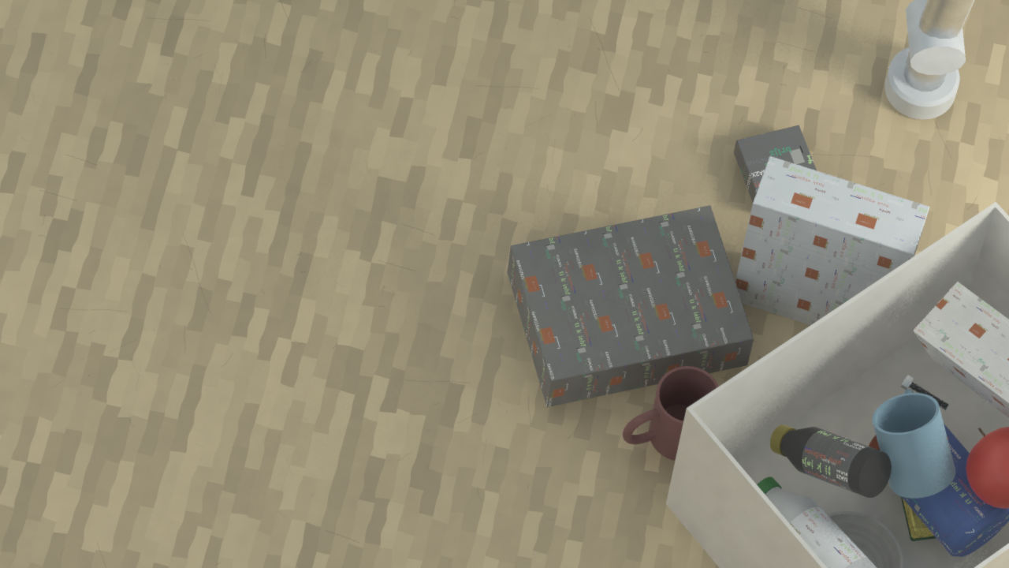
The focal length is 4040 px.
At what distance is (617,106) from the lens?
4.36m

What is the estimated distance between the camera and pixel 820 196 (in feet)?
13.39

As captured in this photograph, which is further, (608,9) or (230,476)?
(608,9)

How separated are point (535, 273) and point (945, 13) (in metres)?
0.51

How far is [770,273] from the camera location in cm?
418.2

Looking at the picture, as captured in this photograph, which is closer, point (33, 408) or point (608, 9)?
point (33, 408)

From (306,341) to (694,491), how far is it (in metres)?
0.45

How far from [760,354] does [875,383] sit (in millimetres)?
124

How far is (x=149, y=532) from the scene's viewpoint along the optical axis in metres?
4.09

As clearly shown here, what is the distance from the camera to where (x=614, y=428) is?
4178mm

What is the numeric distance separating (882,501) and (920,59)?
479 mm

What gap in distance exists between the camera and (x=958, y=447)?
13.385ft

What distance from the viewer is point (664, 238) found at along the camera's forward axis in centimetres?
421.8

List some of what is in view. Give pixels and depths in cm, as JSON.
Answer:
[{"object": "mug", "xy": [914, 444], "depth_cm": 397.4}]

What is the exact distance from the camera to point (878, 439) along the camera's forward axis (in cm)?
399.9

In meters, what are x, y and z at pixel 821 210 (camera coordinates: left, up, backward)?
(-0.320, 0.074, -4.074)

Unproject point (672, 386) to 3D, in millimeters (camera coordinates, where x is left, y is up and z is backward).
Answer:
(-173, -105, -4147)
